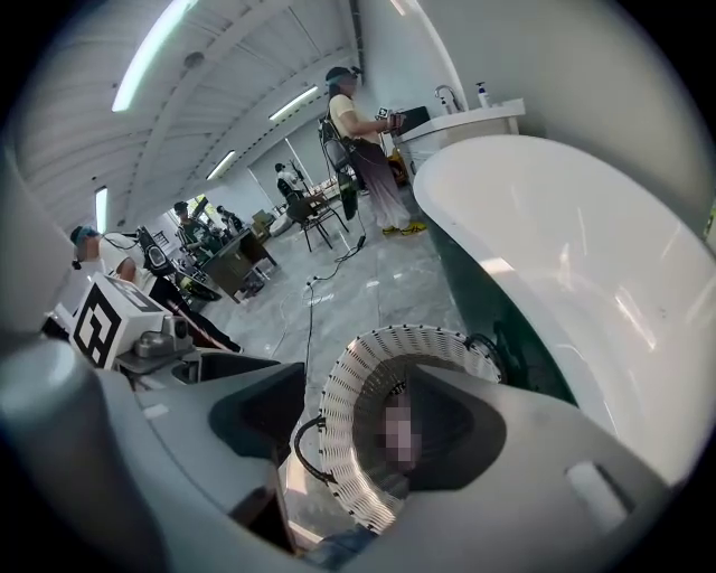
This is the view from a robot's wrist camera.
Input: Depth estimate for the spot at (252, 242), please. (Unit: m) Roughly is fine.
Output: Along the camera's viewing axis, the spot at (252, 242) is 2.3 m out.
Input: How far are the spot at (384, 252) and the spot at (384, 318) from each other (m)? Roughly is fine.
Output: In the real scene, the spot at (384, 252) and the spot at (384, 318) are separated by 0.7 m, point to point.
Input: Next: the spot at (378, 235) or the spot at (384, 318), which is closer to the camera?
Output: Of the spot at (378, 235) and the spot at (384, 318), the camera is closer to the spot at (384, 318).
